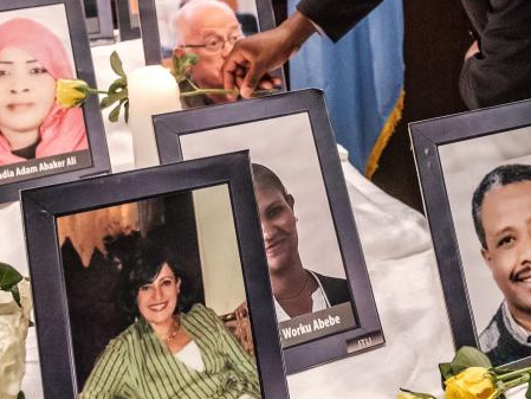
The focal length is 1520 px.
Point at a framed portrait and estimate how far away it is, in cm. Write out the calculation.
Pixel: (292, 217)
Opposite edges: (240, 103), (354, 352)
Size in pixels = sqrt((354 - 240)^2 + (352 - 103)^2) = 274 px
True size ≈ 36.3 cm
Depth = focal length * true size / size in pixels = 1520 * 36.3 / 274 = 201.4 cm
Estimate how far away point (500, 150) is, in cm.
201.5
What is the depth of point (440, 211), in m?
1.967
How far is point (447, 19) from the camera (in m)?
4.159
